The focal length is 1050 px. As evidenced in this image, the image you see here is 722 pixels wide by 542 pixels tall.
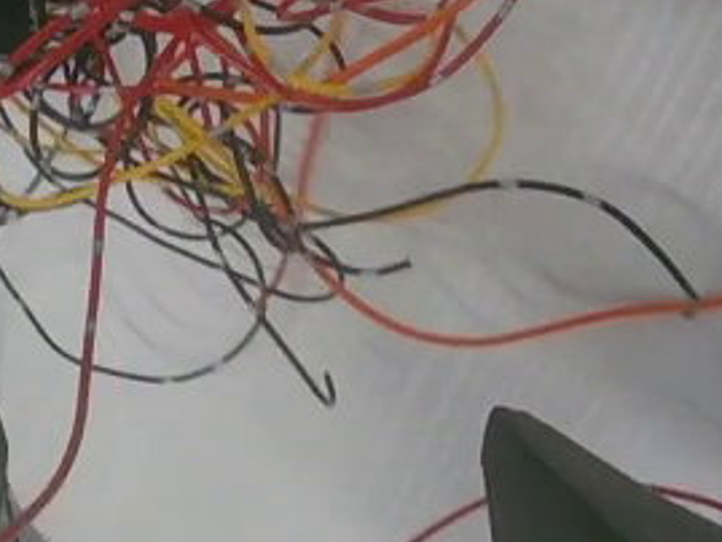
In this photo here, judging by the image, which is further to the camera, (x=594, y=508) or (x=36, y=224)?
(x=36, y=224)

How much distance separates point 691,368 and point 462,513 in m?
0.057

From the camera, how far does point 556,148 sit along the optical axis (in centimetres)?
21.1

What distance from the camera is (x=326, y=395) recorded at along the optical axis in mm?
242

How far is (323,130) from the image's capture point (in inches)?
9.53

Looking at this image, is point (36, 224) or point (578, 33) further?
point (36, 224)

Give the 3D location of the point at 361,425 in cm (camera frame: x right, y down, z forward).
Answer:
(0.0, 3.4, 23.7)

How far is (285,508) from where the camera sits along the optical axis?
249 millimetres

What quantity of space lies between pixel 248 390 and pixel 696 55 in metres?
0.125

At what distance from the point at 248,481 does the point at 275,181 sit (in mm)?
74

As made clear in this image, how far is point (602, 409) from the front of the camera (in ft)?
0.675

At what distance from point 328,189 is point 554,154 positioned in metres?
0.054

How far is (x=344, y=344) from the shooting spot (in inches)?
9.41

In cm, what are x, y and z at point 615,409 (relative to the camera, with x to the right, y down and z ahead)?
(4.8, 2.6, 20.4)

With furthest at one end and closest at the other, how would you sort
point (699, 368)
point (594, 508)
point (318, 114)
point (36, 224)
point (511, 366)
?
point (36, 224) > point (318, 114) > point (511, 366) > point (699, 368) > point (594, 508)

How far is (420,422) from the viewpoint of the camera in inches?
8.99

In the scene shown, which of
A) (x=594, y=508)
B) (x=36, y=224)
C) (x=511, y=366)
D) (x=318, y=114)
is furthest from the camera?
(x=36, y=224)

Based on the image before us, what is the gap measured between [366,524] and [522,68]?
0.104 m

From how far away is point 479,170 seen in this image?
22.0cm

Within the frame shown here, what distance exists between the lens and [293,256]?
0.247 meters

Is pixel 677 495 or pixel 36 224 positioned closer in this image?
pixel 677 495

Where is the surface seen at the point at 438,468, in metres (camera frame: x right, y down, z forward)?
(0.017, 0.042, 0.226)
